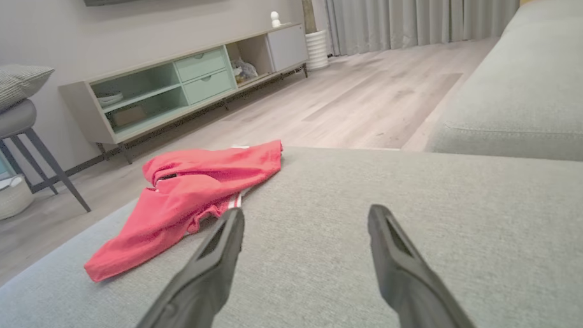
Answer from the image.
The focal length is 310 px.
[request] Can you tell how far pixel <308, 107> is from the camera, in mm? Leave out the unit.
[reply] 2172
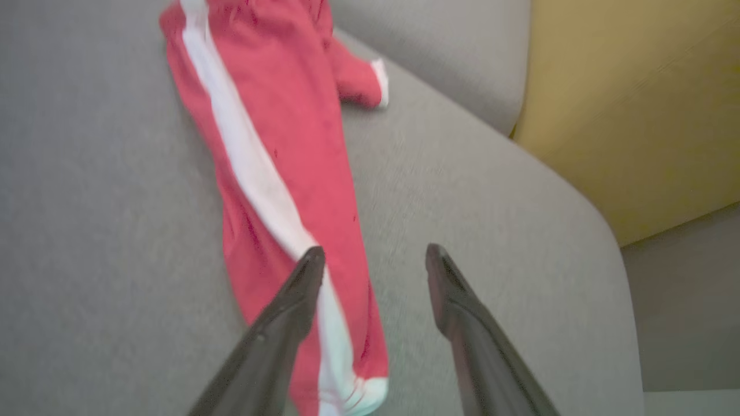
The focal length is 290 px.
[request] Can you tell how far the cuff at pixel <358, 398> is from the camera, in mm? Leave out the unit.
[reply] 152
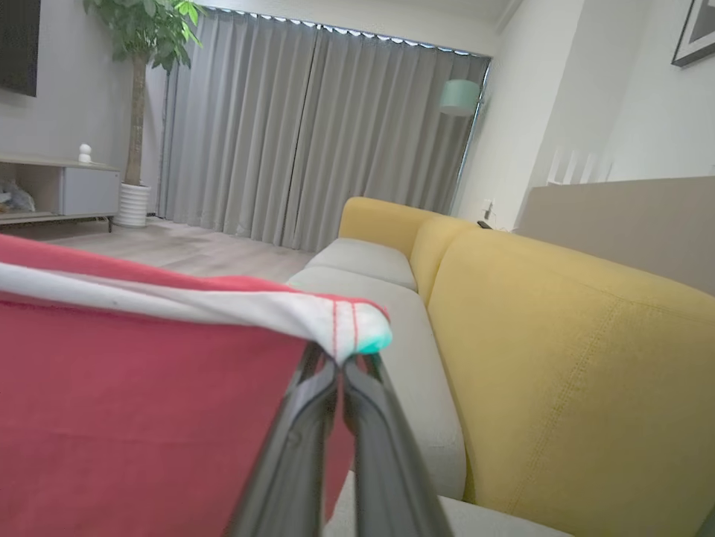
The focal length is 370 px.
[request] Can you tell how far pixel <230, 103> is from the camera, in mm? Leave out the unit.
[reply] 3625
